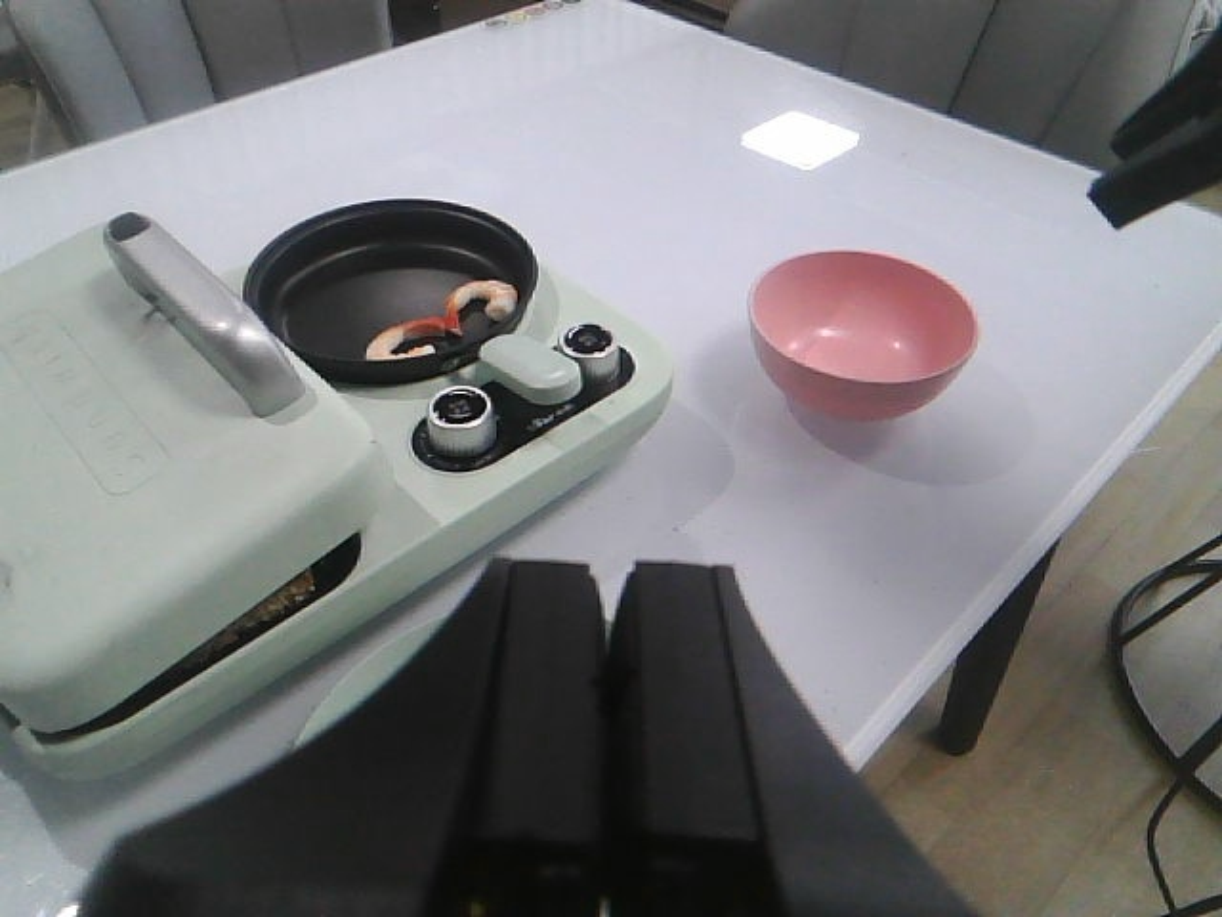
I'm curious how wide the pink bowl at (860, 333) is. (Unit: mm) 133 millimeters
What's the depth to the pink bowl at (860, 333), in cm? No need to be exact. 61 centimeters
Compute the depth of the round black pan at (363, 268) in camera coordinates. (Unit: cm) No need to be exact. 60 centimeters
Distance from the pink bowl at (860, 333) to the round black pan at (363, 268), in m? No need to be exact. 0.32 meters
